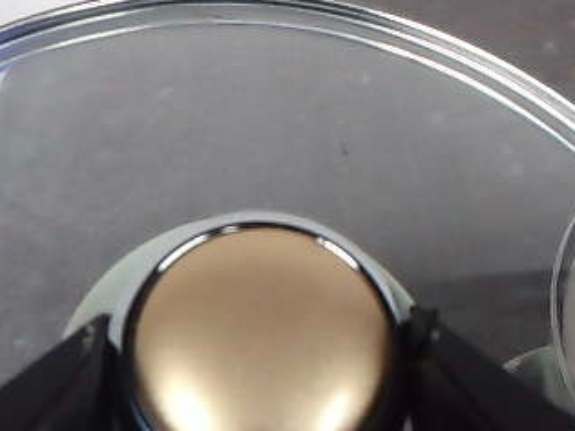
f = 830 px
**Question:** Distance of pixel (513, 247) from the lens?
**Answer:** The camera is 55.0 cm from pixel (513, 247).

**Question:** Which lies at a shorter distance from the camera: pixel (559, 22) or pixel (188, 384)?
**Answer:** It looks like pixel (188, 384) is nearer.

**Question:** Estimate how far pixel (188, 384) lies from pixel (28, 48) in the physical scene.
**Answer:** That's roughly 10.1 cm.

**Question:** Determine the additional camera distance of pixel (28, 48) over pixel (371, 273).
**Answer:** It's 6.2 cm deeper.

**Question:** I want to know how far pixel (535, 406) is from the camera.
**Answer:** 9.9 cm.

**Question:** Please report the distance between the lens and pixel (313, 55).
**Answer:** It's 74.5 cm away.

